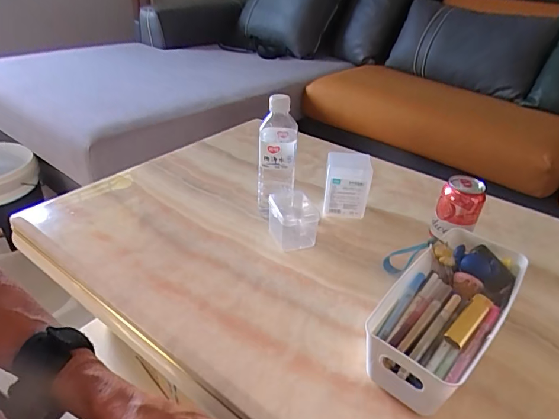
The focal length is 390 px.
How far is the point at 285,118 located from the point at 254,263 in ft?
0.76

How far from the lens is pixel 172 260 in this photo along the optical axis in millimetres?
593

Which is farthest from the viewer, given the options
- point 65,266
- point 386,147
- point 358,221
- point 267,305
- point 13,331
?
point 386,147

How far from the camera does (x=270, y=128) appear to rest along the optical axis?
63.8 cm

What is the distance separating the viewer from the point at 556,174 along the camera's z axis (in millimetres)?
1161

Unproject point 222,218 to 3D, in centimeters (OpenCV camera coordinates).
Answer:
(-10.0, 1.5, 69.3)

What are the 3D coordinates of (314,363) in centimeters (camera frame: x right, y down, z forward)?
(4.1, 17.9, 45.8)

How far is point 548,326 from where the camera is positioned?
0.52 metres

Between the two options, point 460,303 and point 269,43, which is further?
point 269,43

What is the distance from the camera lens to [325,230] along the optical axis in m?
0.68

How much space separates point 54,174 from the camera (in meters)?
1.23

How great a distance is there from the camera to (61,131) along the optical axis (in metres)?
1.07

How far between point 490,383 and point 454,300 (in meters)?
0.10

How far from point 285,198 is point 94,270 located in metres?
0.31

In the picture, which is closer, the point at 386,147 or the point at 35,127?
the point at 35,127

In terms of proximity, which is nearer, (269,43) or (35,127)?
(35,127)

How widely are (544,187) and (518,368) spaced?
36.24 inches

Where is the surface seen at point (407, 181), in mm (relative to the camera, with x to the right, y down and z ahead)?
(277, -60, 856)

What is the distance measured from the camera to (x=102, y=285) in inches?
21.40

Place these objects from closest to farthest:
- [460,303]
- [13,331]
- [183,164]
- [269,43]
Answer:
[13,331] < [460,303] < [183,164] < [269,43]

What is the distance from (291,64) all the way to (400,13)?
1.859 feet

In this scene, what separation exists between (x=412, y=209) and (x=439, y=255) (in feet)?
0.84

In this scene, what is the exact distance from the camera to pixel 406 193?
81.2 cm
